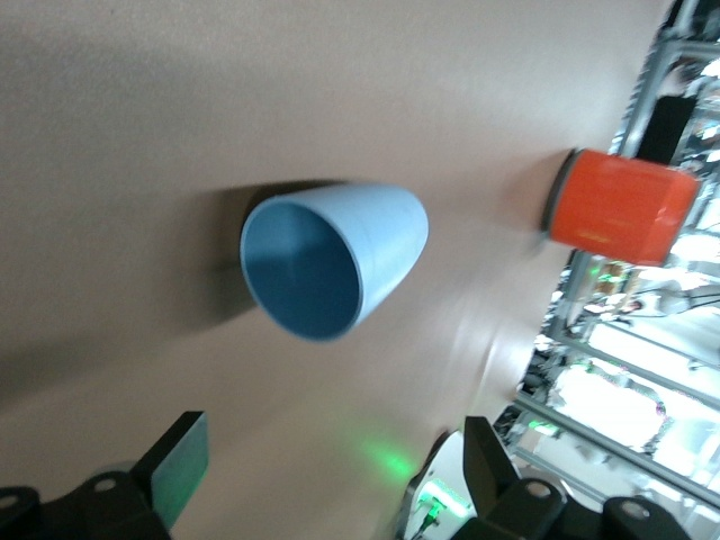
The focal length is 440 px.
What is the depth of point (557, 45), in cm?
52.4
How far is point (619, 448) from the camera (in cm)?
122.7
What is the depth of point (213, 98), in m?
0.190
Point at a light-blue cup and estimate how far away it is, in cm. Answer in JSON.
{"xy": [326, 252], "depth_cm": 26.5}
